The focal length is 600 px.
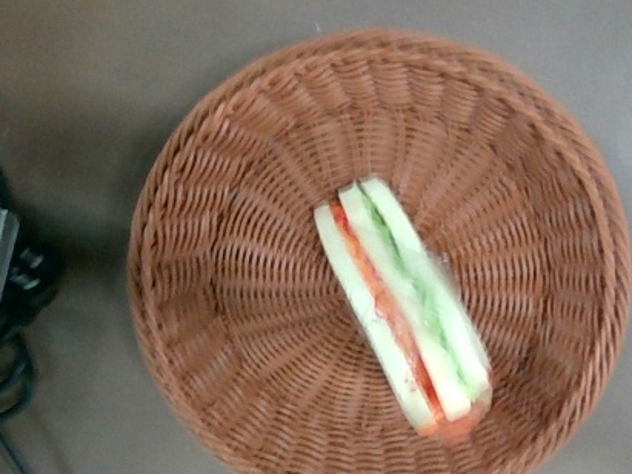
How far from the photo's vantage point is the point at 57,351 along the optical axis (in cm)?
43.5

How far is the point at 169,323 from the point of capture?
374 mm

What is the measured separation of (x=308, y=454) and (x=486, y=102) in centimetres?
25.0

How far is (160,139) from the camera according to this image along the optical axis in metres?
0.398

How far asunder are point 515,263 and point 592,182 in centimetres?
7.7

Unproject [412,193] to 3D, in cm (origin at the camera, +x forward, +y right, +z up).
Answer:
(36.7, 6.0, 2.7)

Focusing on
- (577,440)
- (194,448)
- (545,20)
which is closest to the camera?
(545,20)

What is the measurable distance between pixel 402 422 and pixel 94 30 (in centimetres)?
31.8

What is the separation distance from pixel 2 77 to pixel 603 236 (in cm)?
37.7

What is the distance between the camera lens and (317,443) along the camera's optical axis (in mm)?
398

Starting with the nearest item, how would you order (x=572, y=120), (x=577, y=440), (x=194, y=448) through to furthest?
(x=572, y=120), (x=577, y=440), (x=194, y=448)

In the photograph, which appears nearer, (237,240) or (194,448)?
(237,240)

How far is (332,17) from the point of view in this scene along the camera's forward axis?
370 mm

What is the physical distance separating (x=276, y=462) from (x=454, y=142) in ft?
0.763

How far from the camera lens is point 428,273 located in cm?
31.5

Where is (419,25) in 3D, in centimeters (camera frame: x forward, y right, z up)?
(36.4, 6.3, 12.6)

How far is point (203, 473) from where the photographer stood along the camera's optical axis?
0.437 m

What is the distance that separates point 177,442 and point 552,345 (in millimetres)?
274

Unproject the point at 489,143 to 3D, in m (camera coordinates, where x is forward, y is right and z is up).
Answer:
(0.356, 0.105, 0.056)

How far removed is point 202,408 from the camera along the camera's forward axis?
37.8 cm

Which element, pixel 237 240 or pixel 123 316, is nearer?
pixel 237 240

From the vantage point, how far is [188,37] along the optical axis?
385mm

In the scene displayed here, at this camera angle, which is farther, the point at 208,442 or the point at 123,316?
the point at 123,316
